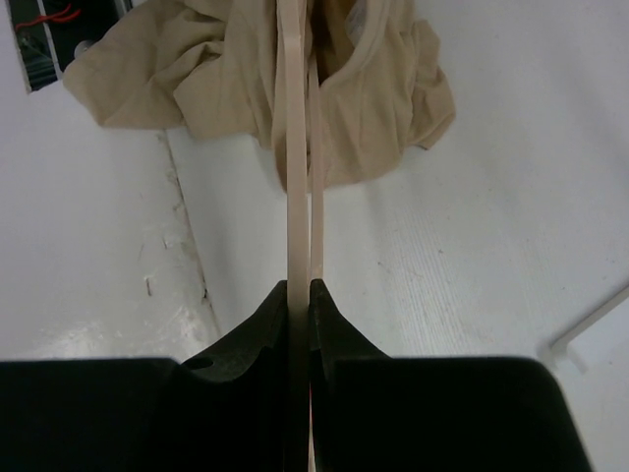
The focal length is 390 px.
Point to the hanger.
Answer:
[295, 148]

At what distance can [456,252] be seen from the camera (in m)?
0.395

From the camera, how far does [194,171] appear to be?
40.0 centimetres

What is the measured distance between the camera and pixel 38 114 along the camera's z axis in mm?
403

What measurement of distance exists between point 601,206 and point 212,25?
0.434 meters

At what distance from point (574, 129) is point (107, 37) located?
0.493 metres

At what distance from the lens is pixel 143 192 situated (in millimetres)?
398

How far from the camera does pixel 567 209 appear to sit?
39.7cm

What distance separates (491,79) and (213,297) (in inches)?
14.46

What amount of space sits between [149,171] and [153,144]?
2.9 cm

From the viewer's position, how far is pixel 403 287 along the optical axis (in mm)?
393

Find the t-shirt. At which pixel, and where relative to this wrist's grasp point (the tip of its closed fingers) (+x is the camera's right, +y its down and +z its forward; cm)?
[197,79], offset (-10.7, -16.8, 21.2)

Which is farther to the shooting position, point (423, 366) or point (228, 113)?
point (228, 113)

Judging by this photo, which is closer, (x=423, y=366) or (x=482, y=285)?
(x=423, y=366)

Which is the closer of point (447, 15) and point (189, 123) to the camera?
point (189, 123)

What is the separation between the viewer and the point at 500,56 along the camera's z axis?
40.7 cm

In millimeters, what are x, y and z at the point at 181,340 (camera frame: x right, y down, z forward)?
(-136, 103, 389)

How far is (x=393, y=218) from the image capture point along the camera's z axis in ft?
1.302

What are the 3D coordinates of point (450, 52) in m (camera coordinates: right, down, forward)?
(0.142, -0.196, 0.407)
